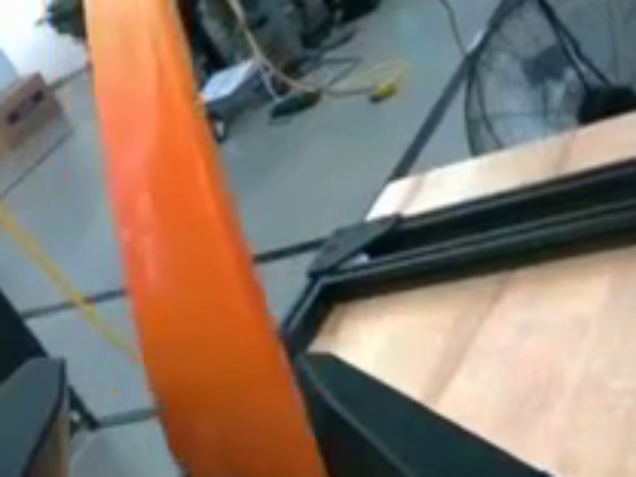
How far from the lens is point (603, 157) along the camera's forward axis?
2.503ft

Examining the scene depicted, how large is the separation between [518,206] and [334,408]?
2.125ft

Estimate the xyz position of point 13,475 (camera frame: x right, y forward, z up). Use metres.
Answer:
(-0.023, 0.074, -0.018)

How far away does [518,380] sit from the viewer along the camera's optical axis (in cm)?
59.1

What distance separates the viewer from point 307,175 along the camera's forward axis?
3.711 meters

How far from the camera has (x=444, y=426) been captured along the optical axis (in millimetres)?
91

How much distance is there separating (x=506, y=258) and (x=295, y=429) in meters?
0.623

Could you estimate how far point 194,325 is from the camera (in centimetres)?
8.4

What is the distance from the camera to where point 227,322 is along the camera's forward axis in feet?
0.278

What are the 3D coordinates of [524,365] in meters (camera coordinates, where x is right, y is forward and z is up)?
(0.110, 0.599, -0.071)

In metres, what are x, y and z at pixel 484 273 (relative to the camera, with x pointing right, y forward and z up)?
(0.105, 0.709, -0.023)

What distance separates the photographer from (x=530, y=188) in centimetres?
73.7

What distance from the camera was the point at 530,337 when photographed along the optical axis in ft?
2.039

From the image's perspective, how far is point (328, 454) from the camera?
95 mm
